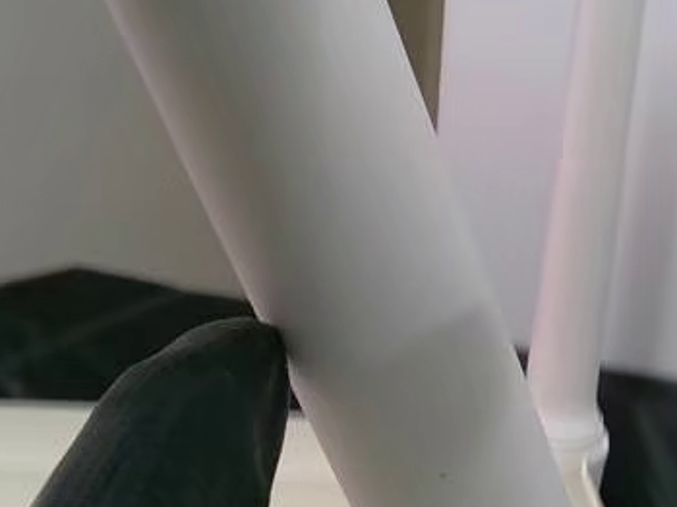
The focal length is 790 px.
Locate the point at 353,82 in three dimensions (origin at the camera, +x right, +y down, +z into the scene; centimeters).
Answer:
(0.2, -2.0, 9.1)

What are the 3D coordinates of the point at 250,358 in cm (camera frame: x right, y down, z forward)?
(-0.9, 1.2, 8.7)

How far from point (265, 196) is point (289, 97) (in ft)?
0.041

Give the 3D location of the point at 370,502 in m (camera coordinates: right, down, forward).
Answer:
(0.005, 0.036, 0.114)

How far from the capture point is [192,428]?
0.074 meters

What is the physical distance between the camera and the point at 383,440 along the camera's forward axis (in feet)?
0.350

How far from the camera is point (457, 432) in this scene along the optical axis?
0.106 m

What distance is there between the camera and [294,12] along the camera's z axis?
0.281 ft

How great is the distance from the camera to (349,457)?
0.367 ft

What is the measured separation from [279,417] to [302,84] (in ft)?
0.123

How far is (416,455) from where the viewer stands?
0.107m

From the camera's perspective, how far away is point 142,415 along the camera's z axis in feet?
0.241

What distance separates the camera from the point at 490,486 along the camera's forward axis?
0.109 m

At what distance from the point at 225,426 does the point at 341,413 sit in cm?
3.2

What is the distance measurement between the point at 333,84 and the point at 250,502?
46 millimetres

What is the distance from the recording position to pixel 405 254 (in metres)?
0.099

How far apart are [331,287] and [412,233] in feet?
0.040

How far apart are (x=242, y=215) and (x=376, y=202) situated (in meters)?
0.016
